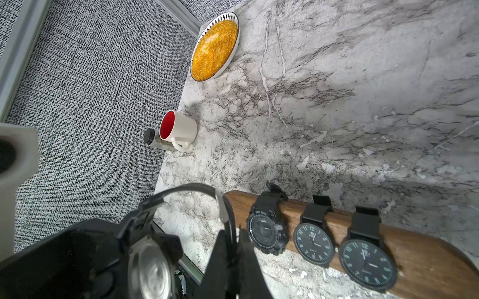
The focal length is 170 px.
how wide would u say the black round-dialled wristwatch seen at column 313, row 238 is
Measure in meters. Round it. About 0.04 meters across.
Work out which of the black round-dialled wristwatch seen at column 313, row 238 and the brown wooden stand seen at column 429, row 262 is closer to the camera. The brown wooden stand is nearer.
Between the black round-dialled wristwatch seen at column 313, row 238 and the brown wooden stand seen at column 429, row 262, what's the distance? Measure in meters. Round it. Somewhere around 0.08 meters.
